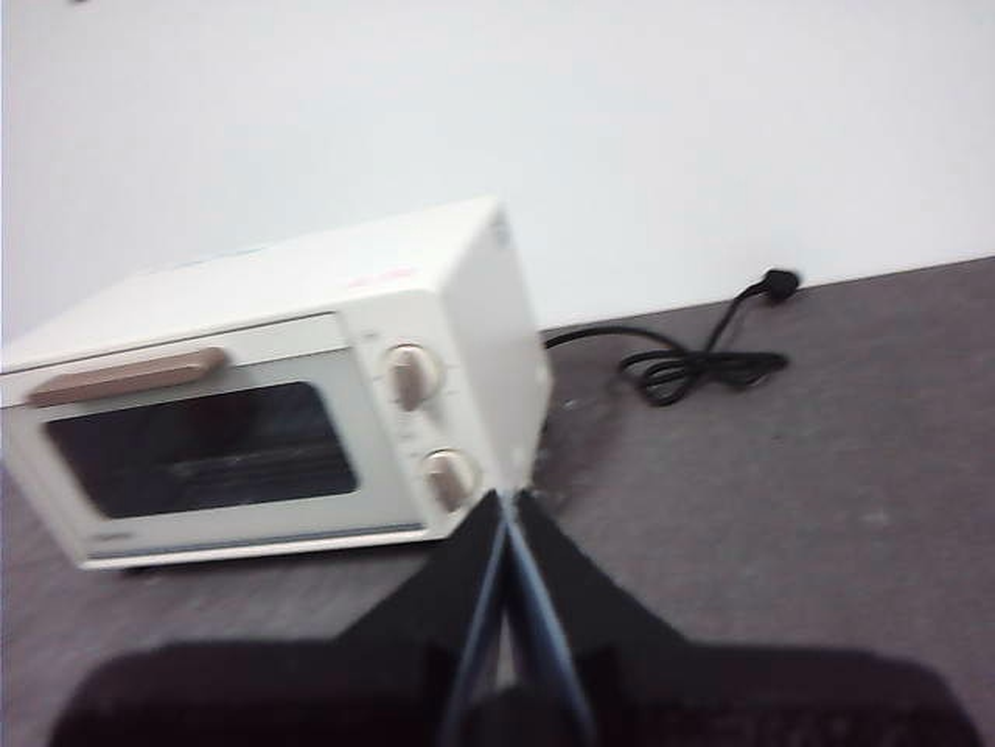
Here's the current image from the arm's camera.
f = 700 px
Q: Which way is the oven at [282, 397] from the gripper, left or right?
A: Left, as far as I can tell.
Q: How far forward is the oven at [282, 397], measured from the fingertips along where the gripper points? Report lengths in m.
A: Around 0.295 m forward.
